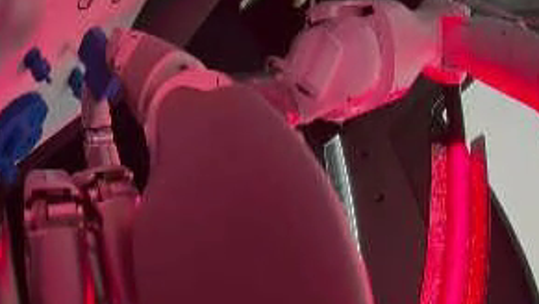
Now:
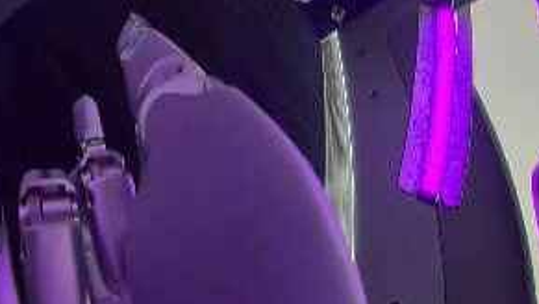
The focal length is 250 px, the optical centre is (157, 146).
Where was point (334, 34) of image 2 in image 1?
[336, 138]
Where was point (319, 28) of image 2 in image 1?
[321, 135]
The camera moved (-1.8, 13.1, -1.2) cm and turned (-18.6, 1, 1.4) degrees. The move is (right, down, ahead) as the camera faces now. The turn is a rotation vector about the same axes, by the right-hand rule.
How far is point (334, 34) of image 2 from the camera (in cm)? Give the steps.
In image 1: (336, 138)
Lens distortion: too large to triangulate
Estimated depth ≈ 241.8 cm
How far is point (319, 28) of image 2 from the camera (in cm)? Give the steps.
In image 1: (321, 135)
Lens distortion: too large to triangulate
Estimated depth ≈ 244.0 cm
